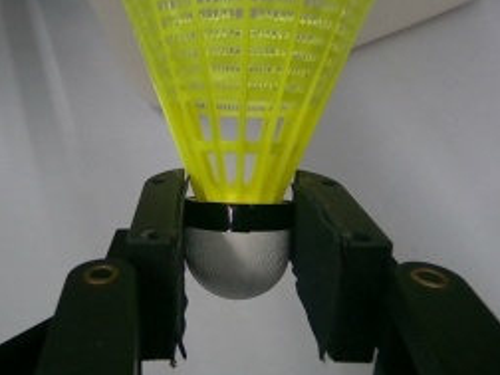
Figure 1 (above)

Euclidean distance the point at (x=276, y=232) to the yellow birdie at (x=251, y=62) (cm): 4
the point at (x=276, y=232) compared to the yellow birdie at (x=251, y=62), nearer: yellow birdie at (x=251, y=62)
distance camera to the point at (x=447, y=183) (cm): 25
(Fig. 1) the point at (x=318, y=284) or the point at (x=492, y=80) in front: point at (x=318, y=284)
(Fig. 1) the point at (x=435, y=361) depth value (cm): 5
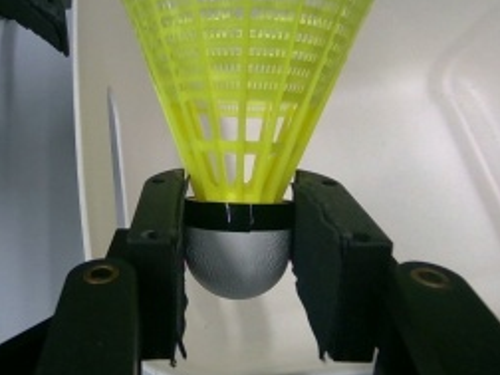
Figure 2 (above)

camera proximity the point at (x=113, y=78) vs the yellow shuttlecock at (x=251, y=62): yellow shuttlecock at (x=251, y=62)
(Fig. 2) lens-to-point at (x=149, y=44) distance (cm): 9
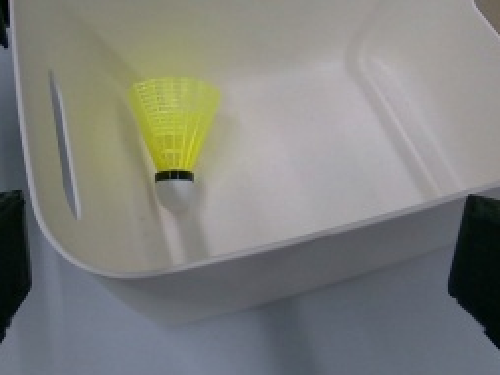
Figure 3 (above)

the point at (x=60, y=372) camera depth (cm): 25
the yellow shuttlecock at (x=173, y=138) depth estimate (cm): 27
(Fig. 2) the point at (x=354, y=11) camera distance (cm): 9
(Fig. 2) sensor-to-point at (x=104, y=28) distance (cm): 18
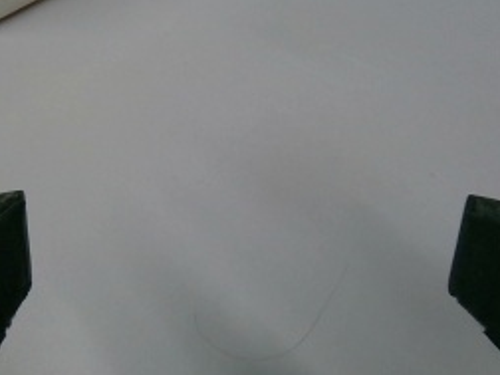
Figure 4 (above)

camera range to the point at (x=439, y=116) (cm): 21
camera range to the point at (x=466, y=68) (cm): 23
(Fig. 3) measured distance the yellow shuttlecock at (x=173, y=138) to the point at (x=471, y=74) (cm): 19
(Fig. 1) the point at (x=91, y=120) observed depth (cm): 26
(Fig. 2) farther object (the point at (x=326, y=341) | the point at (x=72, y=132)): point at (x=72, y=132)
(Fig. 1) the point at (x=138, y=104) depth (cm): 27
